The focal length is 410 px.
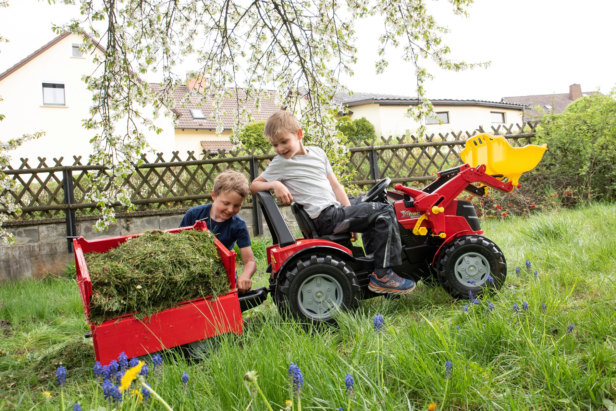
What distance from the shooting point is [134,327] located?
2152 mm

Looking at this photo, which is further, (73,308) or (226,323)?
(73,308)

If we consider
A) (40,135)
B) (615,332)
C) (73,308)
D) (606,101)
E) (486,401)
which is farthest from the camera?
(606,101)

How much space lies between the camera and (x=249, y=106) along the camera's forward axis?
6.29 meters

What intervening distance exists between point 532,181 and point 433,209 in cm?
536

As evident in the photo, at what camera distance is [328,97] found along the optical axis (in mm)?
4965

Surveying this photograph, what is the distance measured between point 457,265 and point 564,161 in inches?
217

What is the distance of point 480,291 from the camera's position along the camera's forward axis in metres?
2.71

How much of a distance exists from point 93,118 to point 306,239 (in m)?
2.59

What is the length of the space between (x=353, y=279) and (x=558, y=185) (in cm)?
597

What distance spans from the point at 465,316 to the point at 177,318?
1.57 meters

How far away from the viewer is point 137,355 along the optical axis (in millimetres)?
2168

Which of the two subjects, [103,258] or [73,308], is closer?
[103,258]

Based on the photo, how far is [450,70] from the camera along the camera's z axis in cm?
423

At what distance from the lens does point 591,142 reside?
6.66 metres

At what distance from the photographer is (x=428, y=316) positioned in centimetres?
250

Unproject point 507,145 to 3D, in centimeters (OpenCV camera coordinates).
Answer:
(134, -41, 276)

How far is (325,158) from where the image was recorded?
3148 mm

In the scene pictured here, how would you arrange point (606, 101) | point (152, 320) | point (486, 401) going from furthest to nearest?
point (606, 101) → point (152, 320) → point (486, 401)

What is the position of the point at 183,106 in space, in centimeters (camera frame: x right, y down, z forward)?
(-172, -136, 568)

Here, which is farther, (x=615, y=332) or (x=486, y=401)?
(x=615, y=332)

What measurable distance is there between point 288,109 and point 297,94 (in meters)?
0.26

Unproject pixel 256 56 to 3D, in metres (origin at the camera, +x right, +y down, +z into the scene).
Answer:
(-0.70, -2.00, 5.53)
